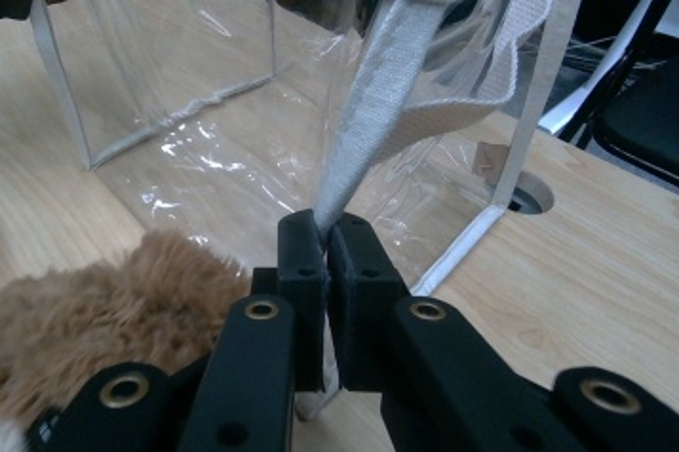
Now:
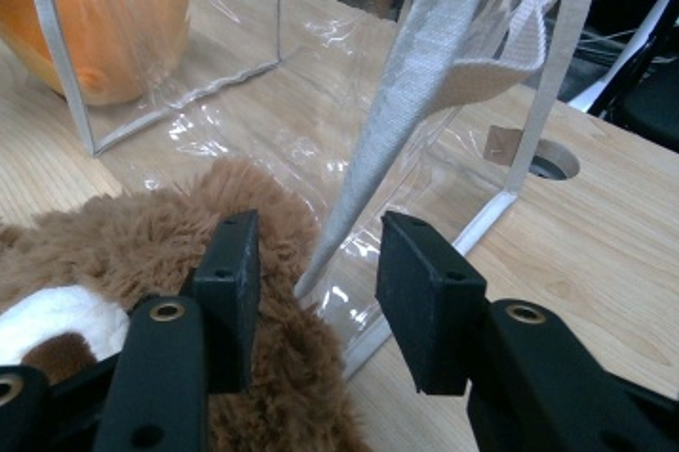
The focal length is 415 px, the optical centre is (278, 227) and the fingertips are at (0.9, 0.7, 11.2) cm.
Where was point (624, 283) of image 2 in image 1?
[599, 329]
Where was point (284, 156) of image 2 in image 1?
[274, 169]
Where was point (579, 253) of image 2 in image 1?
[553, 297]
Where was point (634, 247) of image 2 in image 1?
[609, 288]
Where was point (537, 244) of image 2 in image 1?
[509, 286]
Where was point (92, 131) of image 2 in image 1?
[88, 145]
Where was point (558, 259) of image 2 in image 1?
[531, 303]
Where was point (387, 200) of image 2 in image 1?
[377, 213]
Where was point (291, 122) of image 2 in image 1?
[284, 135]
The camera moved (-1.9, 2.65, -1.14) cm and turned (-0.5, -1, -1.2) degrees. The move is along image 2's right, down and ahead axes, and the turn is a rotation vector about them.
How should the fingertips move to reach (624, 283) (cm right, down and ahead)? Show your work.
Match in image 1: (599, 329)
Lens distortion: small
With the camera's turn undone = (599, 329) rotated by (0.5, 1, 1.2) degrees = (608, 333)
Parallax in y = 333 - 283 = 50 px
Pixels from centre = 333 - 227 = 106 px
Depth = (focal length * move down - pixels from centre * move ahead) / parallax = (415 * 2.65 - 106 * (-1.14)) / 50 = (1099.75 - (-120.84)) / 50 = 1220.59 / 50 = 24.4 cm
Right of the camera ~ 20.6 cm
Down from the camera ~ 3.4 cm
Offset = (right, down, depth) - fingertips = (20.6, 3.4, 24.4) - (0.9, 0.7, 11.2) = (19.7, 2.7, 13.2) cm
Between the fingers? no
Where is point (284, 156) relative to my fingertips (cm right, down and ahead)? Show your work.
Match in image 1: (274, 169)
Lens distortion: small
With the camera's turn undone = (274, 169) rotated by (0.5, 1, 1.2) degrees = (282, 165)
Parallax in y = 165 - 156 = 9 px, too small to triangulate
Depth by eye ~ 31.2 cm
Right of the camera = (x - centre x) * depth / focal length = (284 - 278) * 31.2 / 415 = 0.5 cm
Down from the camera = (y - centre y) * depth / focal length = (156 - 227) * 31.2 / 415 = -5.3 cm
Offset = (right, down, depth) - fingertips = (0.5, -5.3, 31.2) - (0.9, 0.7, 11.2) = (-0.4, -6.0, 20.0) cm
Between the fingers? no
